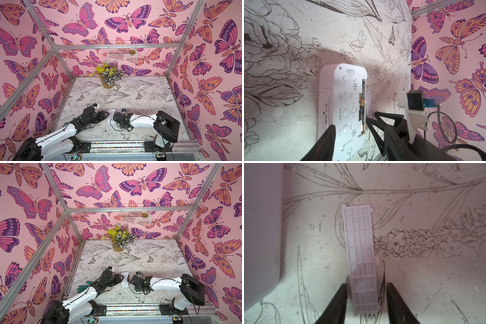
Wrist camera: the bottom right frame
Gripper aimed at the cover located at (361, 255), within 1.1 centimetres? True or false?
false
